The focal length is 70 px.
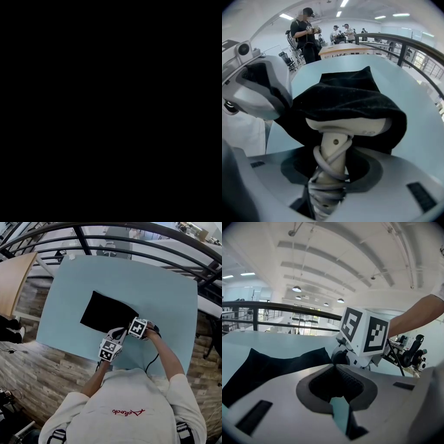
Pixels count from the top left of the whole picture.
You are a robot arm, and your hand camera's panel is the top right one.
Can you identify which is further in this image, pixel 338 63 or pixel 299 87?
pixel 338 63

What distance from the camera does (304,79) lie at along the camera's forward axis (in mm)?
374

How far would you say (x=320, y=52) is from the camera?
863 mm

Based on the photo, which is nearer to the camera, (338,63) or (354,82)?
(354,82)

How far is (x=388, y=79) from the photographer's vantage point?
256 millimetres

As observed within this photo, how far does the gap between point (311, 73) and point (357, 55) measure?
0.49 metres

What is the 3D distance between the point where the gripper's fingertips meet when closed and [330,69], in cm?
43.9

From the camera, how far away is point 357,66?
361 millimetres

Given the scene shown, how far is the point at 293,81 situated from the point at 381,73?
55.2cm

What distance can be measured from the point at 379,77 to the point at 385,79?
3.3 cm

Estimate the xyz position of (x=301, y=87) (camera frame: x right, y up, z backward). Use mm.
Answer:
(-173, 133, -330)

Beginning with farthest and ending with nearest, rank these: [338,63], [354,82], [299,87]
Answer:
[338,63] > [299,87] > [354,82]

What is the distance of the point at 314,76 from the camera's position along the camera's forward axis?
0.37 meters

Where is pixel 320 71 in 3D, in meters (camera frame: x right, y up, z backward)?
(-0.081, 0.260, -0.394)

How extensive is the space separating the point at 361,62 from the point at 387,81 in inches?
9.82

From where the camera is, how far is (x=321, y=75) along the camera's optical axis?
0.36m

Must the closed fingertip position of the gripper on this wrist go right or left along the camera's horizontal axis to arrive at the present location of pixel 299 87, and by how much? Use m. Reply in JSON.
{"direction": "left", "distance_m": 0.176}

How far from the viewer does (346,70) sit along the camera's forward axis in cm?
35.3

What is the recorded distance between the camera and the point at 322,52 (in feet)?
2.78

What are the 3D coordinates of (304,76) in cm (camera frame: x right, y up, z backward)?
(-20.2, 24.7, -41.0)

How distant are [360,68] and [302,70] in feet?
1.52

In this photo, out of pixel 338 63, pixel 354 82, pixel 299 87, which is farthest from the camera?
pixel 338 63

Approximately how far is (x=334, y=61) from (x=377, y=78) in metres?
0.37

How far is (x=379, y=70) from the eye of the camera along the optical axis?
30.8cm

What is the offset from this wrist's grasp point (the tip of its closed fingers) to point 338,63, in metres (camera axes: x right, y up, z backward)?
(0.046, 0.414, -0.328)
